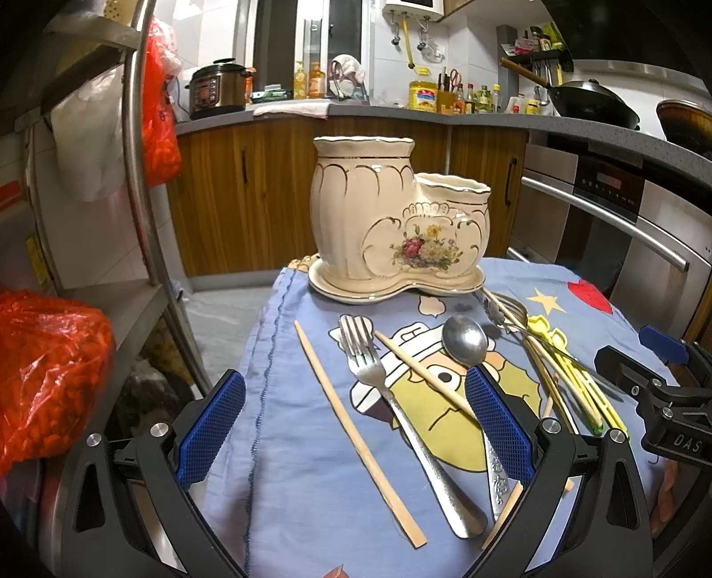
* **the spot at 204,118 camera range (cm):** 76.6
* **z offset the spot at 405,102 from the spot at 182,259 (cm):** 19.2
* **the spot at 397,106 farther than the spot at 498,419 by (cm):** 116.3
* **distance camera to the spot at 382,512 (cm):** 10.7
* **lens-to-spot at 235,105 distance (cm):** 89.5
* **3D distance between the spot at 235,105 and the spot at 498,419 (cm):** 131.9
